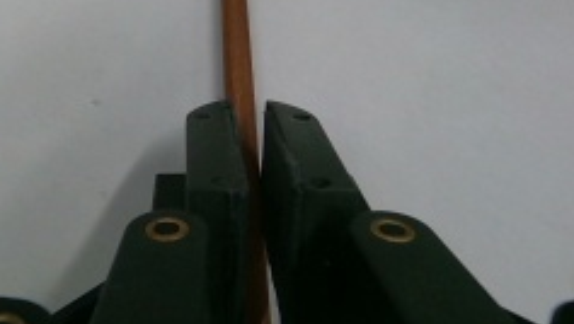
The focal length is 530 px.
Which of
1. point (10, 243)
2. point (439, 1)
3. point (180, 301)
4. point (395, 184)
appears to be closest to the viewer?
point (180, 301)

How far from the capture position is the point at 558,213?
130 millimetres

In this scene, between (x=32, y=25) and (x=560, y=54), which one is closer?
(x=32, y=25)

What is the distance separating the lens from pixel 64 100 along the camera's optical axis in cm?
11.2

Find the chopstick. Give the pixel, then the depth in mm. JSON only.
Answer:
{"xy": [240, 42], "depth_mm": 126}

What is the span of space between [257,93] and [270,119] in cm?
2.7

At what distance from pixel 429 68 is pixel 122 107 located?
7.7 cm

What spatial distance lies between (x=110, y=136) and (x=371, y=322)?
7.1 centimetres

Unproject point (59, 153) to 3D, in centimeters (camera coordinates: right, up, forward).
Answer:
(-4.9, 0.2, 10.8)

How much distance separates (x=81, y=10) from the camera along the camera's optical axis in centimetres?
12.1

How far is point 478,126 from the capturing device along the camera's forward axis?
0.134m

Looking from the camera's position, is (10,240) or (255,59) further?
(255,59)

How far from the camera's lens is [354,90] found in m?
0.130

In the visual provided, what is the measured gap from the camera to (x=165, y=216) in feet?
0.231

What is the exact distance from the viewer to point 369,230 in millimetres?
72

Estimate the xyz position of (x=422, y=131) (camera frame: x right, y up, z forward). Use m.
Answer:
(0.031, 0.008, 0.130)

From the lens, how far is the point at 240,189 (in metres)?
0.075

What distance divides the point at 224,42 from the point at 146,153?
1.37 inches
